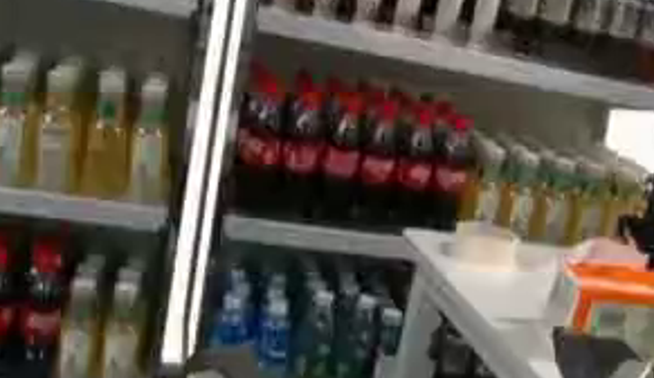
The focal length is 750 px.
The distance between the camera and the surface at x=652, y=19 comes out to 4.6 ft.
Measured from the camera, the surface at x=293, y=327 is 4.6 ft away.
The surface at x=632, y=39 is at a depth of 4.7 ft.
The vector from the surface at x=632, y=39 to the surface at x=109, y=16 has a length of 3.5 ft.
